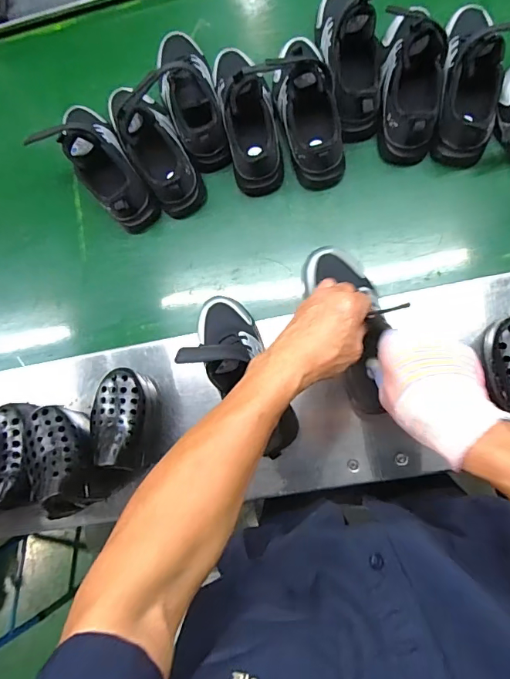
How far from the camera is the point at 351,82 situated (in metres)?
0.622

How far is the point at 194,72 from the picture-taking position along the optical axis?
58.6cm

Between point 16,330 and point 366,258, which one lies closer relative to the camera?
point 366,258

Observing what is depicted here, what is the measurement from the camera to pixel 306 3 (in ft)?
2.321

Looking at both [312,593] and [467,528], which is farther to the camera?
[467,528]

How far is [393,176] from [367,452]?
39.5 cm

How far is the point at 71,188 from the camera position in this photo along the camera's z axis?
0.690 meters

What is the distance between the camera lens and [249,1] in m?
0.699

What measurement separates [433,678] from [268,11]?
0.873 metres

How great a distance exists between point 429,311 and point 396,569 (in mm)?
357

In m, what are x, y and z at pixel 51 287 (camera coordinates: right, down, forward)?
(-0.326, -0.085, 0.693)

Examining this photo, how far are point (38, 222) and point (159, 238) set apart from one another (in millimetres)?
208

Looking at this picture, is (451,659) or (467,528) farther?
(467,528)

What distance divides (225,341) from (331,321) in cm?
19.6

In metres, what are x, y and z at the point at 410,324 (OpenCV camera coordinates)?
(0.207, -0.020, 0.580)

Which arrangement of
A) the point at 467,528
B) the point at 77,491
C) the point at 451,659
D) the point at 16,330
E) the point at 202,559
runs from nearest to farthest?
1. the point at 451,659
2. the point at 202,559
3. the point at 467,528
4. the point at 77,491
5. the point at 16,330

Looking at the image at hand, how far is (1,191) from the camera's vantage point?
728mm

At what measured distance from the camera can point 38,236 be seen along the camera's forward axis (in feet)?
2.283

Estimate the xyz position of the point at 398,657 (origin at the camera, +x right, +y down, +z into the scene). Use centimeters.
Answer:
(8.3, 18.4, 26.0)

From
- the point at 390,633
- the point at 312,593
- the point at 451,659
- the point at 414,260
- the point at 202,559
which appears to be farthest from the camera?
the point at 414,260

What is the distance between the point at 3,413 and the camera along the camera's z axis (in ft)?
1.987

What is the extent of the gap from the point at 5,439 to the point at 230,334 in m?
0.336

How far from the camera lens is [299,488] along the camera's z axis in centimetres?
58.4
